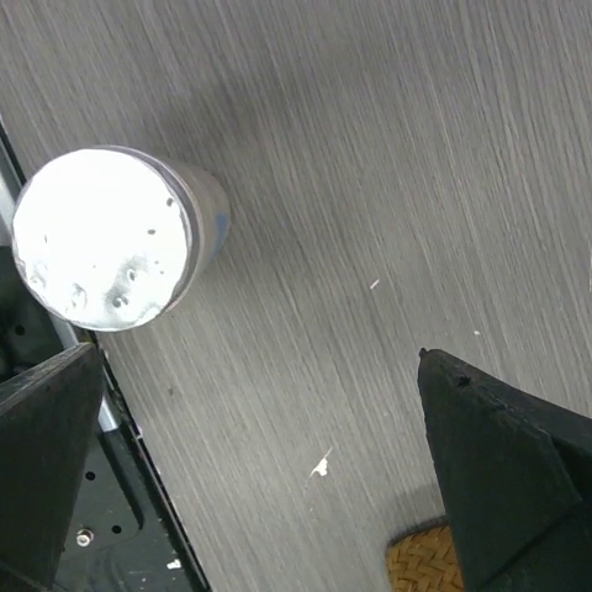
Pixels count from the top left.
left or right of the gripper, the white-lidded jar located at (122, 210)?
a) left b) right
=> a
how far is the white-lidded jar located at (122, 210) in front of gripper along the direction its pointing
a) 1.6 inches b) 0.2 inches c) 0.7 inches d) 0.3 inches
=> a
